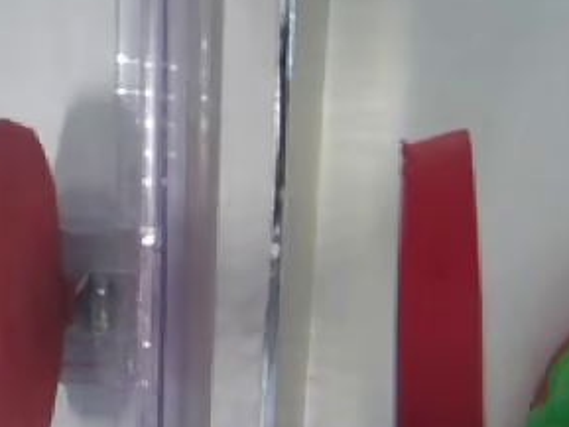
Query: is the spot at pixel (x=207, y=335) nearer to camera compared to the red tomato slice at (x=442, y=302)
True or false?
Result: false
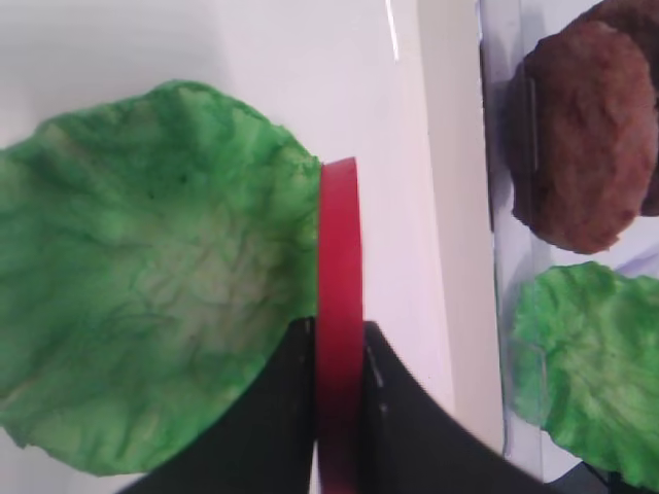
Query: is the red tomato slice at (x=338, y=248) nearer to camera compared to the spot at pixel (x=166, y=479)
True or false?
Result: false
